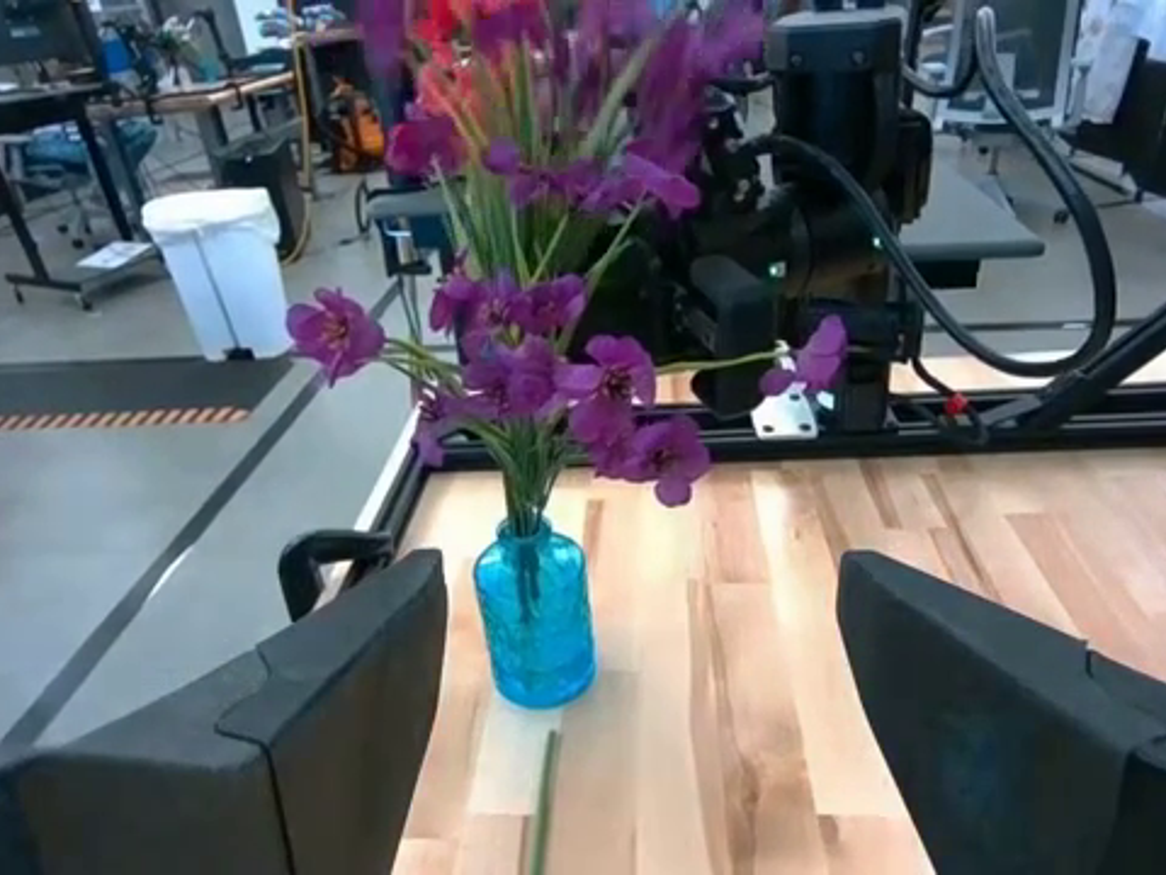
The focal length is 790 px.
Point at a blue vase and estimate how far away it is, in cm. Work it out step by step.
Location: (533, 594)
Edges: (484, 621), (588, 609)
Size in pixels = √((588 − 484)² + (621 − 609)²) = 105 px
Physical size ≈ 5.8 cm
Distance = focal length × physical size ÷ size in pixels = 790 × 5.8 ÷ 105 = 43.6 cm
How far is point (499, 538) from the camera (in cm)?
42.9
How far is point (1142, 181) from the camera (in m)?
3.728
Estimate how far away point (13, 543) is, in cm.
215.9
